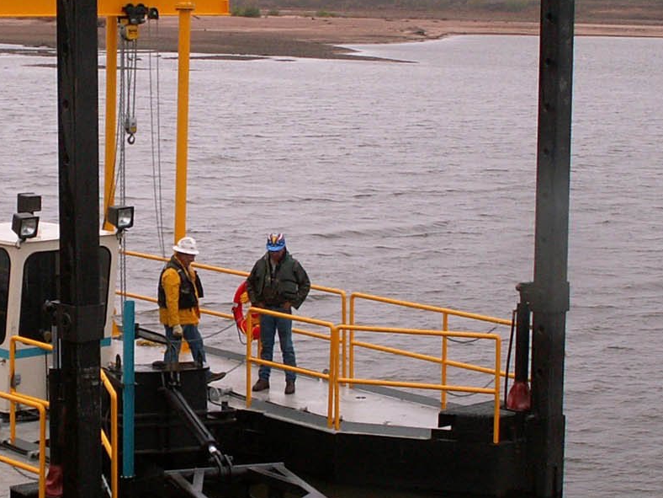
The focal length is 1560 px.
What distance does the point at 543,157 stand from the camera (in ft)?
45.0

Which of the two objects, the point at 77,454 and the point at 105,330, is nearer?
the point at 77,454

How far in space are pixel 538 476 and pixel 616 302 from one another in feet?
37.6

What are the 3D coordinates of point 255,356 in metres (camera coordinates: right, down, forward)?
(-0.73, 1.02, 14.89)

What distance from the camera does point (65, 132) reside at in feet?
34.6

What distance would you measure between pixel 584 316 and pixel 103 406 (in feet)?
42.9

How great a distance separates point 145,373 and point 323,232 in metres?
19.0

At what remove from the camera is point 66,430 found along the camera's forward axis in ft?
35.1

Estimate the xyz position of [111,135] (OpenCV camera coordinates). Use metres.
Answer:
(-2.10, -1.09, 14.87)

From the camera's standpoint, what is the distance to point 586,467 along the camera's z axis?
16.2m

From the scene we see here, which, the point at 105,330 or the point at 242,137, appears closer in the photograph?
the point at 105,330

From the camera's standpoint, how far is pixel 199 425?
41.2 ft

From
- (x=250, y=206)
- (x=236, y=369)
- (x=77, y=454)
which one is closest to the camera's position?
(x=77, y=454)

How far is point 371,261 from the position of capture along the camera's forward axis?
28.2 m

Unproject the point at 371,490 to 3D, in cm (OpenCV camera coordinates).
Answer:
(35, 217, 1412)

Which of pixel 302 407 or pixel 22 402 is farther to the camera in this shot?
pixel 302 407

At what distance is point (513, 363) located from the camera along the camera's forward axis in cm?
1530

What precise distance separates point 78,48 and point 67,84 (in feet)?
0.87

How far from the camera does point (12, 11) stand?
1372 cm

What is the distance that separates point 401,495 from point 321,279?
1231cm

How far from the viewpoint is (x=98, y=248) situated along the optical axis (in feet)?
35.2

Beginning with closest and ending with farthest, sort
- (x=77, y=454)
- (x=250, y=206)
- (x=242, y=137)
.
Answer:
(x=77, y=454) → (x=250, y=206) → (x=242, y=137)

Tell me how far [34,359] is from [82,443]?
7.55 feet
